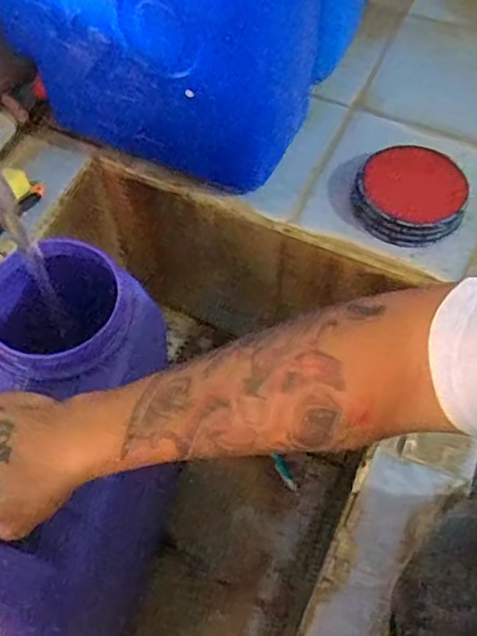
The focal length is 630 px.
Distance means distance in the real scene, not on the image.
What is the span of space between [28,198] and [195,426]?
0.432 meters

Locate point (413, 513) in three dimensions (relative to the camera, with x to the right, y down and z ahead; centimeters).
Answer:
(14.8, 16.5, 53.9)

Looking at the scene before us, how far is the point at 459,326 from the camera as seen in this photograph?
337 mm

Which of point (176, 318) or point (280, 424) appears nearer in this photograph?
point (280, 424)

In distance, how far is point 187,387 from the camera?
1.295 feet

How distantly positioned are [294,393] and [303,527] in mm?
499

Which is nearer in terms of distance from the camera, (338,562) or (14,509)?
(14,509)

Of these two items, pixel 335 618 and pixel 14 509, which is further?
pixel 335 618

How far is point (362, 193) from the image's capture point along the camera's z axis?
0.699 metres

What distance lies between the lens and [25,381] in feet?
1.613

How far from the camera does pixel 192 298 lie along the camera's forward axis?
923mm

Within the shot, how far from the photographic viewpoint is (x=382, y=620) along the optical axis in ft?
1.643

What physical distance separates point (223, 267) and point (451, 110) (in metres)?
0.434

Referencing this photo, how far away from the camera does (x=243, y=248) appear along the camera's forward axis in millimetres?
767

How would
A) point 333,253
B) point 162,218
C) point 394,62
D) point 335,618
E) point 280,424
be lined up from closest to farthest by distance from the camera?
point 280,424 → point 335,618 → point 333,253 → point 162,218 → point 394,62

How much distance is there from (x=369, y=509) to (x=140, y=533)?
0.367m

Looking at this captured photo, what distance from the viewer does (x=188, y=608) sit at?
0.767 meters

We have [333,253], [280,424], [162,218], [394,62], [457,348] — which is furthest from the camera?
[394,62]

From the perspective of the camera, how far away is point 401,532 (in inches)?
20.94

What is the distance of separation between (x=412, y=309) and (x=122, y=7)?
38.0 centimetres

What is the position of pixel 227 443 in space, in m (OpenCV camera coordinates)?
(-0.007, 0.079, 0.395)

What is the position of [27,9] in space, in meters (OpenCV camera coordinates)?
(-0.204, -0.298, 0.605)

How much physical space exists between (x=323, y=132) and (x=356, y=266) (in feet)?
0.567
